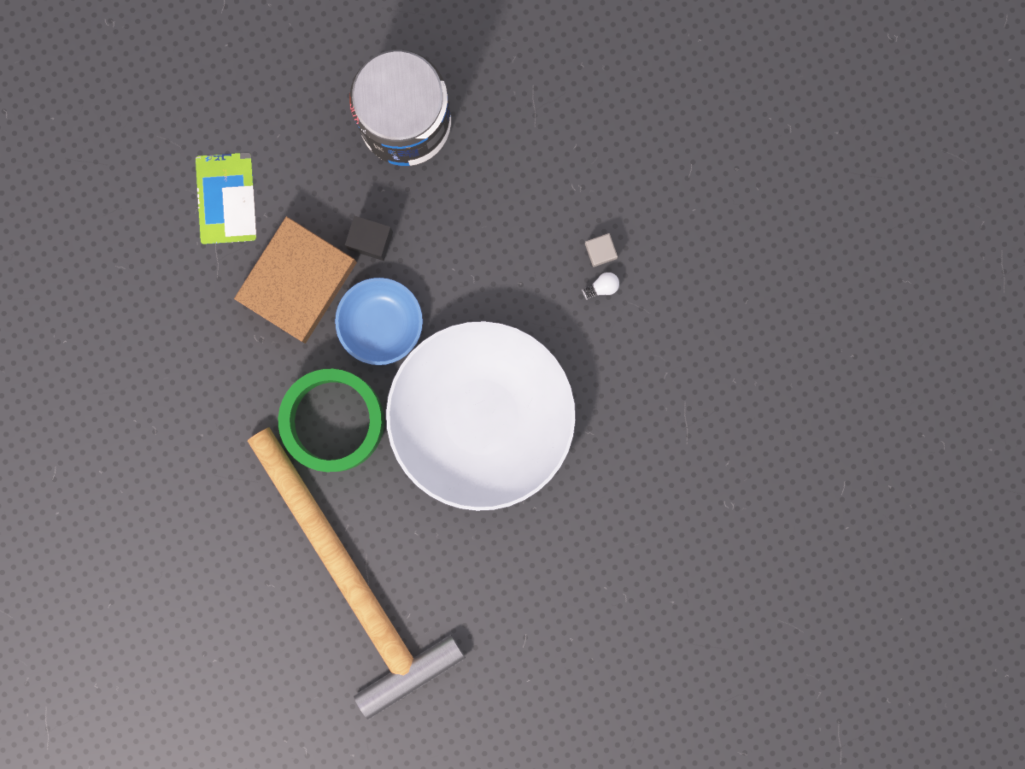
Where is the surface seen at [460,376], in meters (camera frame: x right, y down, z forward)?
(-0.050, -0.008, 2.086)

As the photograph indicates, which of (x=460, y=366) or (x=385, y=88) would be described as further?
(x=460, y=366)

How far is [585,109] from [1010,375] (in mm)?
486

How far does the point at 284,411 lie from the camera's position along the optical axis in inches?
80.36

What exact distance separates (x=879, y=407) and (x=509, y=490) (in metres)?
0.368

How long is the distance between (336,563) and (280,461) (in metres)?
0.111

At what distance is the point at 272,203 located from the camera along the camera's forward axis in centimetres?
209.7

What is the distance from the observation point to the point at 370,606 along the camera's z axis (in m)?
2.058

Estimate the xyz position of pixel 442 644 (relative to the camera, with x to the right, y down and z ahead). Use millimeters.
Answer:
(-67, 249, 2059)

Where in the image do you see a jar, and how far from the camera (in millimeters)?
(401, 107), 1950 millimeters

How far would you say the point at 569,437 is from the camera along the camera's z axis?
2.041 metres

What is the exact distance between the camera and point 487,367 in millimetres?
2086

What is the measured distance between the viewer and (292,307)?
2.055 meters

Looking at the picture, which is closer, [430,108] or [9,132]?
[430,108]

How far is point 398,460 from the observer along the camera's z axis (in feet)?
6.693

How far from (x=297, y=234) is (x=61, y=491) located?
0.339 m

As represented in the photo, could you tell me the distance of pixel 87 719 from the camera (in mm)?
2078
